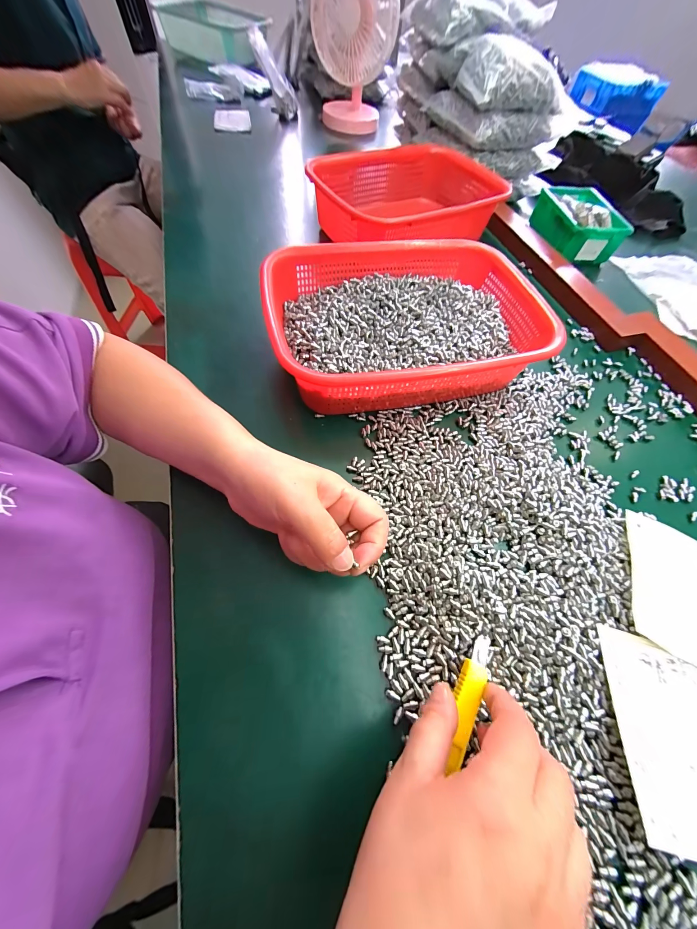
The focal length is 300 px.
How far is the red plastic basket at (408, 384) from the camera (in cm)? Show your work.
Opposite edges: (268, 338), (550, 305)
Real size ≈ 32.0 cm
Size in the image = √((550 - 268)² + (338 - 305)²) = 284 px
Depth = focal length · real size / size in the image = 300 · 32.0 / 284 = 33.8 cm
